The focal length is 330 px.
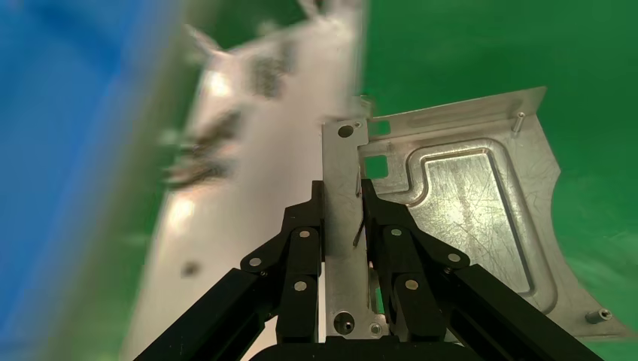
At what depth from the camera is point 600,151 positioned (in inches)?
12.41

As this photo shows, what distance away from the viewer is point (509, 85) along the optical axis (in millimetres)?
395

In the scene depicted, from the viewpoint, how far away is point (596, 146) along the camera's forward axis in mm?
319

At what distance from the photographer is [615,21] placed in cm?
37.7

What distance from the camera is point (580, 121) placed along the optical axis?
338 mm
